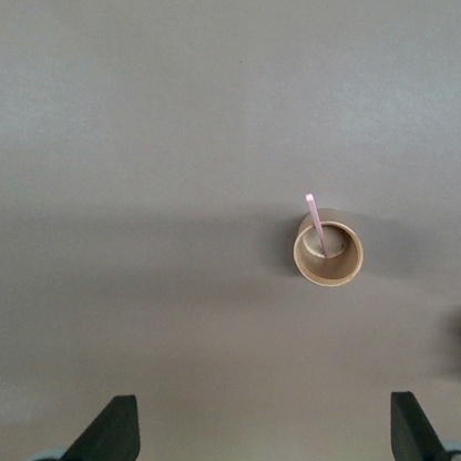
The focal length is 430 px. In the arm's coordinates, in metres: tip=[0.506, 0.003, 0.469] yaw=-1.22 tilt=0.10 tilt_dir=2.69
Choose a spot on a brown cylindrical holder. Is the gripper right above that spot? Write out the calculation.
Brown cylindrical holder: at (335, 269)
Spot straight below the gripper: (306, 233)
Gap right in the picture ≈ 0.037 m
Gap up in the picture ≈ -0.050 m
Picture right, in the arm's axes = (cos(yaw), sin(yaw)) = (cos(-1.22), sin(-1.22)) = (0.344, -0.939)
Picture up, in the arm's axes = (-sin(yaw), cos(yaw)) = (0.939, 0.344)
Move = gap right × picture right + gap up × picture up = 0.037 × (0.344, -0.939) + (-0.050) × (0.939, 0.344) = (-0.034, -0.052) m
Goal = tip + move = (0.506, 0.003) + (-0.034, -0.052) = (0.472, -0.049) m
Length of the move = √((-0.034)² + (-0.052)²) = 0.062 m
Lined up (within 0.02 m)? 0.062 ≥ 0.02, so no
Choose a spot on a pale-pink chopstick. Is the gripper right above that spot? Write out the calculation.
Pale-pink chopstick: at (316, 216)
Spot straight below the gripper: (306, 233)
Gap right in the picture ≈ 0.012 m
Gap up in the picture ≈ 0.022 m
Picture right, in the arm's axes = (cos(yaw), sin(yaw)) = (cos(-1.22), sin(-1.22)) = (0.344, -0.939)
Picture up, in the arm's axes = (-sin(yaw), cos(yaw)) = (0.939, 0.344)
Move = gap right × picture right + gap up × picture up = 0.012 × (0.344, -0.939) + 0.022 × (0.939, 0.344) = (0.025, -0.004) m
Goal = tip + move = (0.506, 0.003) + (0.025, -0.004) = (0.531, -0.001) m
Length of the move = √(0.025² + (-0.004)²) = 0.025 m
Lined up (within 0.02 m)? 0.025 ≥ 0.02, so no
